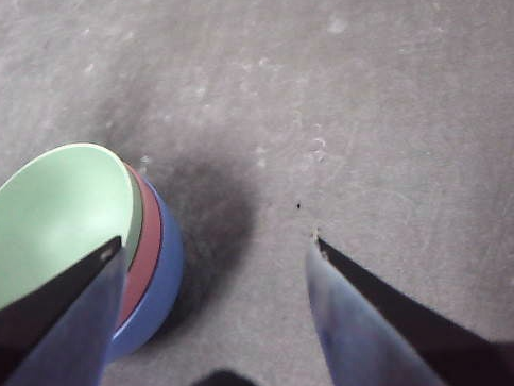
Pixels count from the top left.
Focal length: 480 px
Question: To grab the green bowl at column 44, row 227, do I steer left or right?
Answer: left

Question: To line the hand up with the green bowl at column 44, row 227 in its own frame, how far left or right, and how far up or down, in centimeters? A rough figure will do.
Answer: left: 14, then down: 12

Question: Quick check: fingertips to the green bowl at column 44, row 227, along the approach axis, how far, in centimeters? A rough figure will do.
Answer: 23

